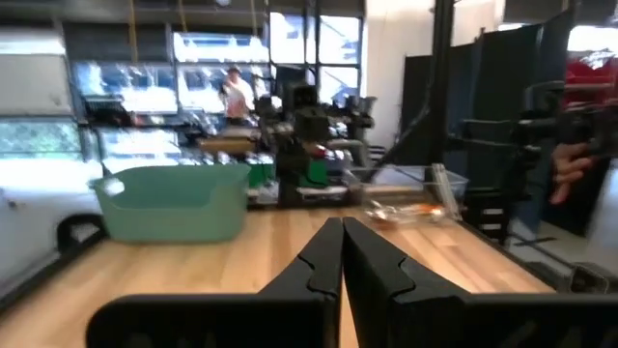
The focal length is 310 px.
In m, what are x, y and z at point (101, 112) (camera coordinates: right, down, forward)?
(-2.786, -0.857, 4.108)

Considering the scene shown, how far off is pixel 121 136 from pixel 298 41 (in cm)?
276.8

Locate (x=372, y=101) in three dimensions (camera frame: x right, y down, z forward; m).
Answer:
(0.474, -0.602, 2.470)

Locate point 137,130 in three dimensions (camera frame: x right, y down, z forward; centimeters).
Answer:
(-234.3, -62.2, 417.5)

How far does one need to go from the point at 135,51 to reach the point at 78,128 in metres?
1.285

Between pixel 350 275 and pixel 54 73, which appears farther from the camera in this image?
pixel 54 73

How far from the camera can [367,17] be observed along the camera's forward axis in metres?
4.521

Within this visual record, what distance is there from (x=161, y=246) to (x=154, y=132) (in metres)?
4.117

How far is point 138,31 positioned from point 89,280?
4.841m

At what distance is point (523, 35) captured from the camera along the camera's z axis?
8.592 feet

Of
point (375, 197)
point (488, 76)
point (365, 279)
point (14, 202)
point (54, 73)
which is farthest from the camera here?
point (54, 73)

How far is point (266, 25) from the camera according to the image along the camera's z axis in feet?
14.355

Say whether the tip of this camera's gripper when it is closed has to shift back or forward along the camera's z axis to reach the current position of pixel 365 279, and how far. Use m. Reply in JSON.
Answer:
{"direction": "back", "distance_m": 0.035}

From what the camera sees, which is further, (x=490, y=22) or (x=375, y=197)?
(x=490, y=22)

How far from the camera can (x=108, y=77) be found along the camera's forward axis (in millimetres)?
4305

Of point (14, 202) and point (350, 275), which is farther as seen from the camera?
point (14, 202)

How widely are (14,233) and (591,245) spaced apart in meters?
4.725

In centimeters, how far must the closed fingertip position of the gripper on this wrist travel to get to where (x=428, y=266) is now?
44.8

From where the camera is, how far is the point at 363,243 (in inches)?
3.27

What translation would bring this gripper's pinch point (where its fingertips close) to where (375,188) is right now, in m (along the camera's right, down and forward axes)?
(0.144, 0.007, 0.655)

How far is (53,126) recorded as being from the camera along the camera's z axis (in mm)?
4130

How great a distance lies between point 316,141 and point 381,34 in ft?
14.926

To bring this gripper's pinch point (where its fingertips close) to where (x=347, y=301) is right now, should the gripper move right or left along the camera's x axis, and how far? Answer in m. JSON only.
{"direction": "right", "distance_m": 0.036}

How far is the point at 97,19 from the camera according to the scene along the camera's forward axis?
417.7 cm

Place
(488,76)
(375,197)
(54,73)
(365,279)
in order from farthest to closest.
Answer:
(54,73), (488,76), (375,197), (365,279)

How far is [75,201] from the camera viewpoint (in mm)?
3484

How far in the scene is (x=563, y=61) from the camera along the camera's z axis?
2241mm
